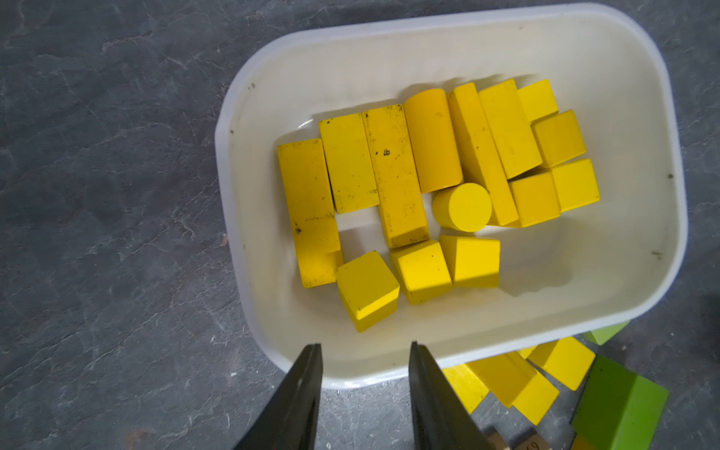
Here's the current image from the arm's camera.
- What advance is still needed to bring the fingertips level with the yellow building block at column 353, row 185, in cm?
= 9.8
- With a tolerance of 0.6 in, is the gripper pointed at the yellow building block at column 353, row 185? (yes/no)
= No
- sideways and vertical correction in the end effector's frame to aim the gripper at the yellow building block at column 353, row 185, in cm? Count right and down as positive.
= -0.6, -3.1
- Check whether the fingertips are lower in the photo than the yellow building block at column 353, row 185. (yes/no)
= Yes
